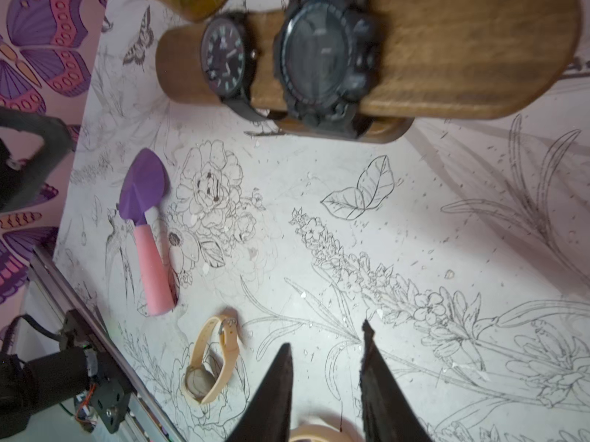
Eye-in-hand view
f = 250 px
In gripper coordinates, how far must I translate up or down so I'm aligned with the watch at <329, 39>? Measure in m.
up by 0.104 meters
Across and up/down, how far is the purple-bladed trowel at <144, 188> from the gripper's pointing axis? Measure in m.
left by 0.229 meters, down by 0.021 meters
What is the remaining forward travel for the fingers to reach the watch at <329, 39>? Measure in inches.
2.7 inches
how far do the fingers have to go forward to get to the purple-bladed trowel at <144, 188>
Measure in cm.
22.9 centimeters
